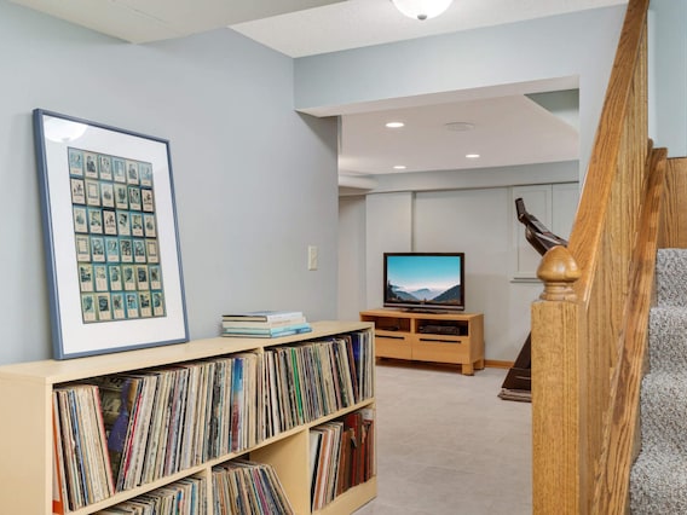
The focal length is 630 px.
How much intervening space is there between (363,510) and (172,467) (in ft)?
4.46

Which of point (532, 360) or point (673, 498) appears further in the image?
point (673, 498)

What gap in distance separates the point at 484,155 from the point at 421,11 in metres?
4.26

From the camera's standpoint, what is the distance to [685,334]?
6.01 feet

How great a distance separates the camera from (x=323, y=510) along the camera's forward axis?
9.03ft

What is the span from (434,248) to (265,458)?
541 cm

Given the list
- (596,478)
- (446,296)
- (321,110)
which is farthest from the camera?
(446,296)

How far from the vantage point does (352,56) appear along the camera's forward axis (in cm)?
301

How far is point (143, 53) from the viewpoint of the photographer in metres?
2.31

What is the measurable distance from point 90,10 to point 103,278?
828 mm

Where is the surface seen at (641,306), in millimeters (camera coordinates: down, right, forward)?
(144, 879, 1866)

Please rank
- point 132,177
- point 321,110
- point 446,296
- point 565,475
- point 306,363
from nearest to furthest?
point 565,475, point 132,177, point 306,363, point 321,110, point 446,296

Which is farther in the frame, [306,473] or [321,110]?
[321,110]

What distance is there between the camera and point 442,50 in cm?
281

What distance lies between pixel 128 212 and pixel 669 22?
7.76ft

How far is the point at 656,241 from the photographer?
209 centimetres

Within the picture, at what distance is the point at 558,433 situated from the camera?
120 cm

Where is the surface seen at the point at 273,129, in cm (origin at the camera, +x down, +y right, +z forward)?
(-61, -33, 301)

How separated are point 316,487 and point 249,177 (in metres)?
1.40

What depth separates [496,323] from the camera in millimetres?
7444

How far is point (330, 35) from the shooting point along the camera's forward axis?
2.82m

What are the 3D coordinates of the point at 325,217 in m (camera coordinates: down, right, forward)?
(-0.22, -0.10, 3.42)

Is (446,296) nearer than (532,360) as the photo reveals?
No
